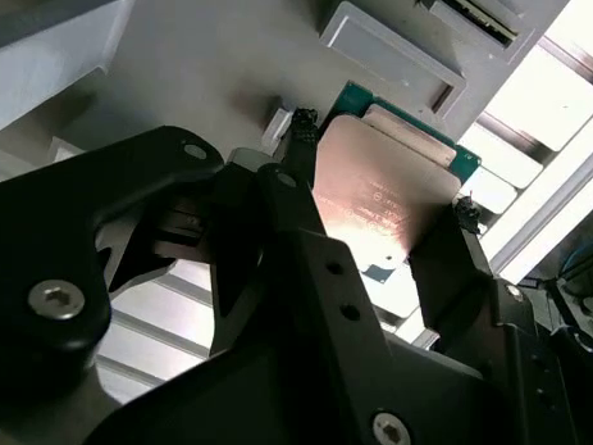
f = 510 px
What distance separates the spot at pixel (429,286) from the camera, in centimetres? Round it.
14 centimetres
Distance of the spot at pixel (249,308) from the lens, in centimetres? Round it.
9 centimetres
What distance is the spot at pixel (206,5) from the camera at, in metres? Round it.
0.20 metres
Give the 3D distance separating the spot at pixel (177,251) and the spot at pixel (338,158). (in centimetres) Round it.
5 centimetres
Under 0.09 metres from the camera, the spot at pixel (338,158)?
no
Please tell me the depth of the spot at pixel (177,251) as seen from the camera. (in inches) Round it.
4 inches
